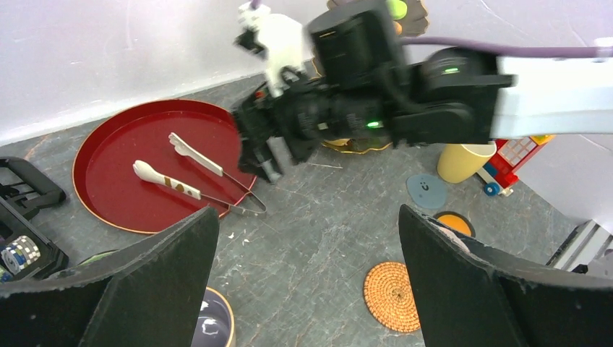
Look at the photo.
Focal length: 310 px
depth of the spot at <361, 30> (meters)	0.24
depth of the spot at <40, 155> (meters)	0.53
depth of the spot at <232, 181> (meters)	0.56
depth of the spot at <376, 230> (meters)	0.55
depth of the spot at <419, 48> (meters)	0.79
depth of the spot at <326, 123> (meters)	0.30
